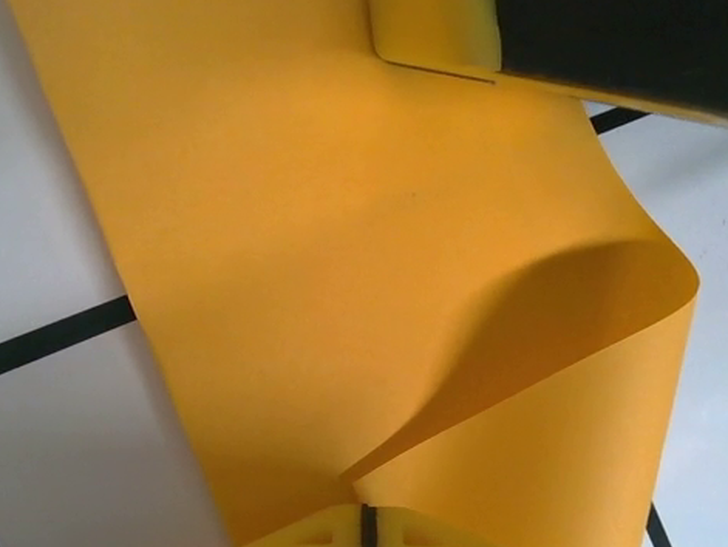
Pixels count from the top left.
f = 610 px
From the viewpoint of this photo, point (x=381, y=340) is 101 mm away.
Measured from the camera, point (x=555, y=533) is 100 mm away.
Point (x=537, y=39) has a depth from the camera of 73 mm.
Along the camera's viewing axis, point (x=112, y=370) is 86 mm out.
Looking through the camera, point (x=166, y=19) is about 97 mm away.
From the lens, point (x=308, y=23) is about 105 mm away.
